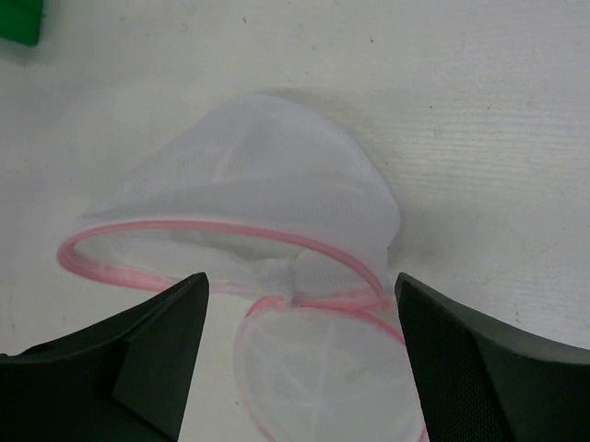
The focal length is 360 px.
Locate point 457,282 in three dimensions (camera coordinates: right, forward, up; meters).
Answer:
(0.107, 0.248, -0.038)

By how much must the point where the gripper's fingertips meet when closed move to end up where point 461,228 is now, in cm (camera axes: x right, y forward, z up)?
(10.9, 9.5, 1.7)

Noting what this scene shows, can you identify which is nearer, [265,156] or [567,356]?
[567,356]

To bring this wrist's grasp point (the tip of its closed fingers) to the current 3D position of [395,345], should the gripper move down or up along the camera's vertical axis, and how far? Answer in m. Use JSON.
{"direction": "down", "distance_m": 0.070}

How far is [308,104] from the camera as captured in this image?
10.91 inches

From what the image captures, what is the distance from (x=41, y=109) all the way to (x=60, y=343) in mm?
423

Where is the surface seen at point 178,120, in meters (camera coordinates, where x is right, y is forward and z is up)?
(-0.111, 0.324, 0.096)

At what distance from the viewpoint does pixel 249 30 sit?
0.291 metres

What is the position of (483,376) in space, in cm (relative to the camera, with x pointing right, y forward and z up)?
(3.8, 7.5, -3.1)

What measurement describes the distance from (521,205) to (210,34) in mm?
275

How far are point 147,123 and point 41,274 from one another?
0.234 metres

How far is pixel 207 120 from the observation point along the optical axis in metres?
0.311

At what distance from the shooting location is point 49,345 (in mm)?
76

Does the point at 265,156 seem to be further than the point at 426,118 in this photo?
Yes

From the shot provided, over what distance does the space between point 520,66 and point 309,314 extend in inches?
8.88

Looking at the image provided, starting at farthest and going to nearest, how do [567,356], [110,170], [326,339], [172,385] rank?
[110,170] > [326,339] > [172,385] > [567,356]

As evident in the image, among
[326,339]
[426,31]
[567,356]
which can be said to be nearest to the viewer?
[567,356]

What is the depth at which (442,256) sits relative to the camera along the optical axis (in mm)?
250

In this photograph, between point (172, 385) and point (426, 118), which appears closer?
point (172, 385)

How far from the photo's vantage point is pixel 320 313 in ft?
0.946

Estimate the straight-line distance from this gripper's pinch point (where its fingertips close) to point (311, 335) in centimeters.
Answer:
16.0

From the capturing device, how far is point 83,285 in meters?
0.391

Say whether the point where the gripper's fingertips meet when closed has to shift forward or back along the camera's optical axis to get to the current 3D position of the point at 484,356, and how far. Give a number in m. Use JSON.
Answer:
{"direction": "back", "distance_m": 0.075}

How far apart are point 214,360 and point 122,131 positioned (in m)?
0.237

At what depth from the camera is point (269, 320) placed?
0.307 metres

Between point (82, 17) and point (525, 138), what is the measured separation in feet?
1.357

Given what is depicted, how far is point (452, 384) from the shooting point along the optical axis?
0.091 meters
